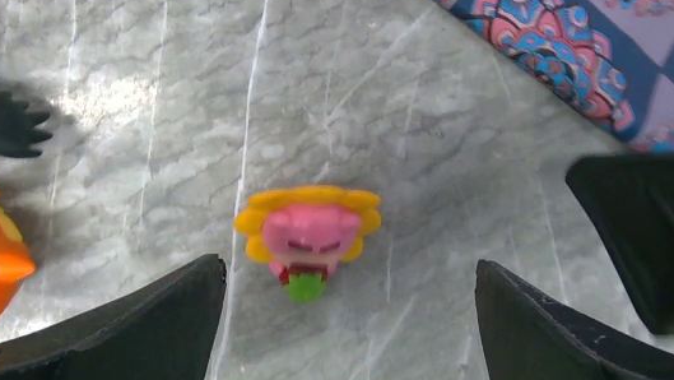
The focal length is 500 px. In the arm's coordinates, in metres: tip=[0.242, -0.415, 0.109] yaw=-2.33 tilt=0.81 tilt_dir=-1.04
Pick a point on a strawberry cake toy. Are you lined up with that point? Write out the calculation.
Strawberry cake toy: pixel (301, 231)
Going straight down, the gripper lands at: (324, 246)
Gap right in the image ~ -0.010 m
Gap up in the image ~ 0.006 m
Image right, in the arm's axes = (cos(yaw), sin(yaw)) = (cos(-2.33), sin(-2.33)) = (-0.688, -0.725)
Image up, in the arm's axes = (-sin(yaw), cos(yaw)) = (0.725, -0.688)
Move = gap right * image right + gap up * image up = -0.010 * (-0.688, -0.725) + 0.006 * (0.725, -0.688) = (0.011, 0.003) m
New position = tip + move = (0.242, -0.415) + (0.011, 0.003) = (0.253, -0.412) m
Distance to move = sqrt(0.011**2 + 0.003**2) = 0.011 m
Lined up (within 0.02 m)? 0.011 < 0.02, so yes
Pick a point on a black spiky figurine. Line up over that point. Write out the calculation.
Black spiky figurine: pixel (1, 124)
Going straight down, the gripper lands at: (324, 246)
Gap right in the image ~ -0.113 m
Gap up in the image ~ 0.043 m
Image right, in the arm's axes = (cos(yaw), sin(yaw)) = (cos(-2.33), sin(-2.33)) = (-0.688, -0.725)
Image up, in the arm's axes = (-sin(yaw), cos(yaw)) = (0.725, -0.688)
Move = gap right * image right + gap up * image up = -0.113 * (-0.688, -0.725) + 0.043 * (0.725, -0.688) = (0.109, 0.052) m
New position = tip + move = (0.242, -0.415) + (0.109, 0.052) = (0.351, -0.363) m
Distance to move = sqrt(0.109**2 + 0.052**2) = 0.121 m
Lined up before the move (within 0.02 m)? 0.121 >= 0.02, so no
